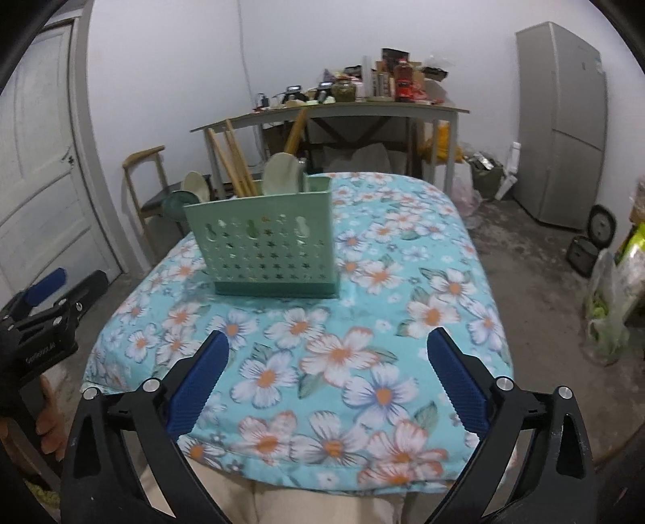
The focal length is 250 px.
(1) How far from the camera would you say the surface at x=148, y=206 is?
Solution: The surface at x=148, y=206 sits about 1.043 metres away.
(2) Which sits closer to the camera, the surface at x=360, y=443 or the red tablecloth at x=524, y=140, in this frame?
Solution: I'd need a view that shows the red tablecloth, and this one doesn't.
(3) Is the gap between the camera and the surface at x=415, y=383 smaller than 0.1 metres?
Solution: nope
